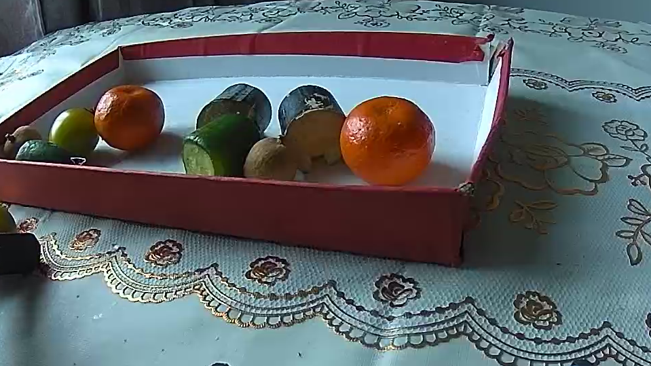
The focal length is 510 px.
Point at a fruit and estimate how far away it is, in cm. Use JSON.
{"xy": [388, 139], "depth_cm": 21.9}
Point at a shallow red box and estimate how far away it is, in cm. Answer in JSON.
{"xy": [456, 78], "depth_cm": 33.1}
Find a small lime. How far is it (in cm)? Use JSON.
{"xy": [75, 133], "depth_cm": 25.6}
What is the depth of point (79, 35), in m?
0.56
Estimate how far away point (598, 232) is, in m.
0.22
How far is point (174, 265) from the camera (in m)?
0.20
